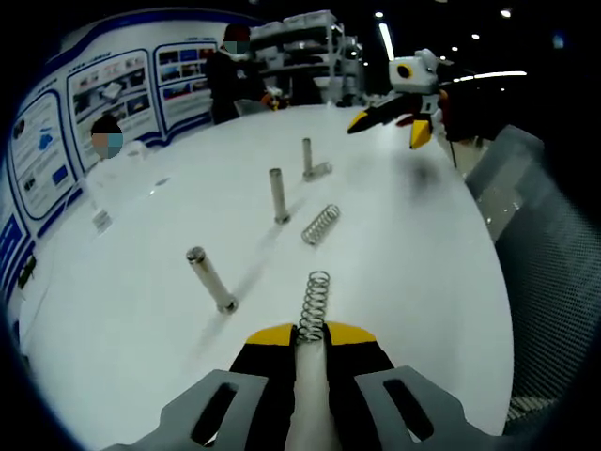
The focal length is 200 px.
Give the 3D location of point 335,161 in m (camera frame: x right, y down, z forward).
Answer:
(0.055, -0.125, 0.341)

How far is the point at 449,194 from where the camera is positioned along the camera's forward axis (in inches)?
9.54

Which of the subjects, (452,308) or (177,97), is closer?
(452,308)

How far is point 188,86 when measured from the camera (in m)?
1.53

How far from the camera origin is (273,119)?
839 mm

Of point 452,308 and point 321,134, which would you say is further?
point 321,134

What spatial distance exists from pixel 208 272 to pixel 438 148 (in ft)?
1.96

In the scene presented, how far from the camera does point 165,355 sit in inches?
3.89

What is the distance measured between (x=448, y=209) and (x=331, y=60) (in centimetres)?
221.5

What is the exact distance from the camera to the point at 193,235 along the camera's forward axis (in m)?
0.20

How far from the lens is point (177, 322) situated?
122mm

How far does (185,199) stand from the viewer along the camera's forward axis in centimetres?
27.5

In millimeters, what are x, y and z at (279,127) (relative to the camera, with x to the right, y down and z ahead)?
(-93, -371, 646)

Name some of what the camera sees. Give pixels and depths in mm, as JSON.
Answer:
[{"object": "spring", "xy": [314, 300], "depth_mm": 137}]

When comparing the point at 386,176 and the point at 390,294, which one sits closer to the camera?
the point at 390,294

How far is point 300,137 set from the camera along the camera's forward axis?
1.629ft

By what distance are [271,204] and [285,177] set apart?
77 millimetres

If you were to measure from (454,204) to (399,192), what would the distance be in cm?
8.6
